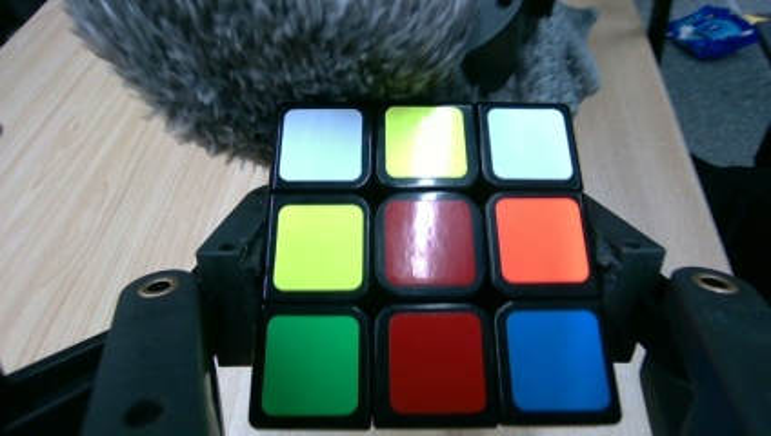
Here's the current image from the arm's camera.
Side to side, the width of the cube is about 0.020 m.
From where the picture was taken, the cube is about 0.073 m away.
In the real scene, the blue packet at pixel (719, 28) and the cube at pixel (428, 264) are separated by 1.584 m, point to point.
